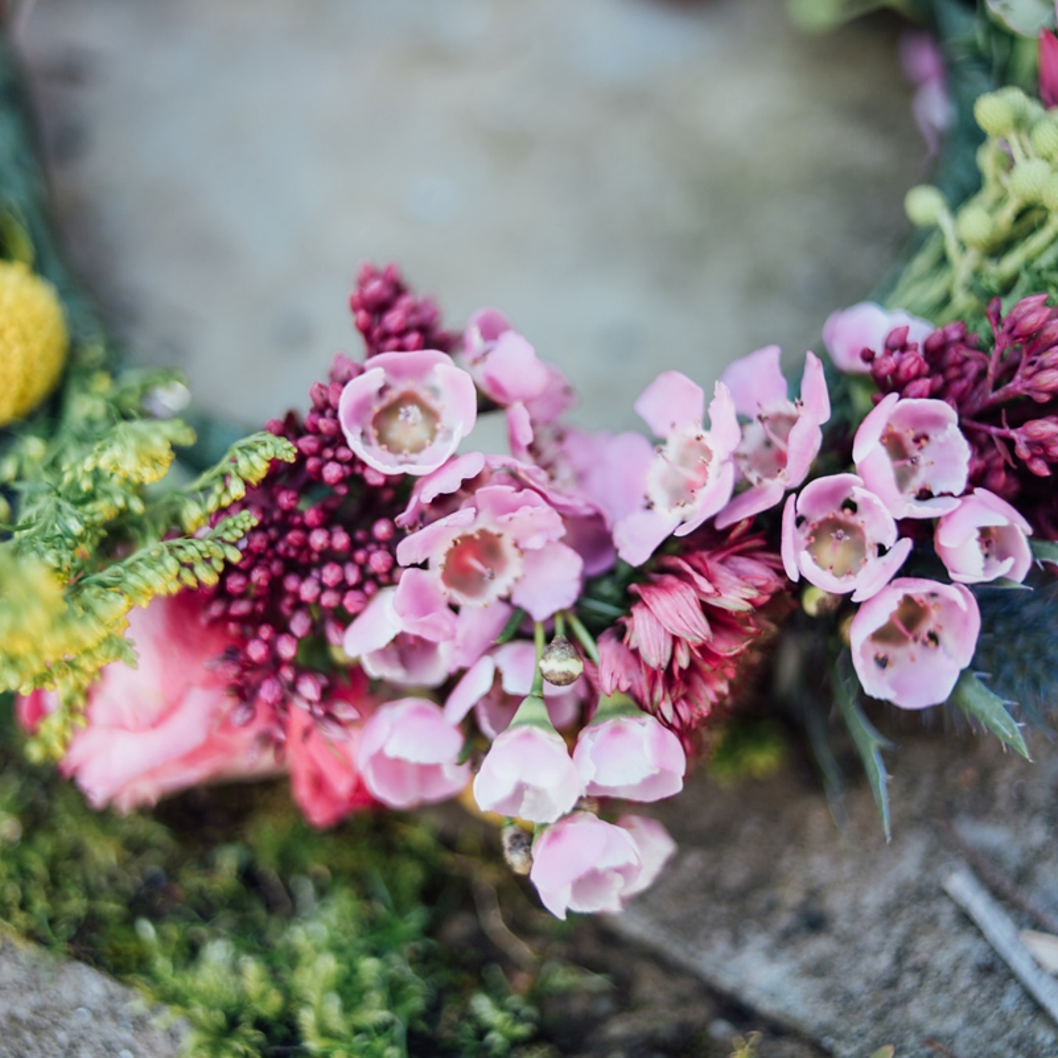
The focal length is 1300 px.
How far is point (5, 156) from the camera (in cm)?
25.9
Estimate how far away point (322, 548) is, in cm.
20.0
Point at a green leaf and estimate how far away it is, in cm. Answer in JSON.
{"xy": [861, 733], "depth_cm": 20.4}
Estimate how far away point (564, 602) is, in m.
0.202
